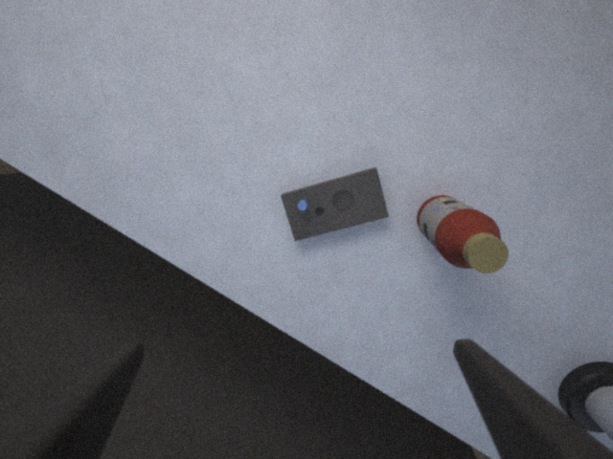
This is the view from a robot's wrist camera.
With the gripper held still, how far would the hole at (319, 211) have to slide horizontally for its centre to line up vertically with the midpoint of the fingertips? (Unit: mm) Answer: 27 millimeters
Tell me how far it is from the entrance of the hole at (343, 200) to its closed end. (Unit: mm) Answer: 5 millimeters
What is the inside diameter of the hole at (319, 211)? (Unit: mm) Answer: 11 millimeters
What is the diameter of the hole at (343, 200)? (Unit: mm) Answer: 25 millimeters
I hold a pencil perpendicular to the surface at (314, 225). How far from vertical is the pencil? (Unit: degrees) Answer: 0 degrees
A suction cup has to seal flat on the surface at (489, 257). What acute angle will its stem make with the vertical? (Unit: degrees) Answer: 0 degrees
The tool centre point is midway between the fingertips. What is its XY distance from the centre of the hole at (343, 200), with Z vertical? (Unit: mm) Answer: 17 millimeters
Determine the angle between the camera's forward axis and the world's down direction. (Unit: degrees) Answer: 15 degrees
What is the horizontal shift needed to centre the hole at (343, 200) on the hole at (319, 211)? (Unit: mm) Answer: 30 millimeters
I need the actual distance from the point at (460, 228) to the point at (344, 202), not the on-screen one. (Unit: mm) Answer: 140 millimeters
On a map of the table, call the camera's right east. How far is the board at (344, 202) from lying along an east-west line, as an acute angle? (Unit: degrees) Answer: 16 degrees
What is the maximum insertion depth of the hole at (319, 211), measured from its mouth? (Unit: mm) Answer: 6 millimeters
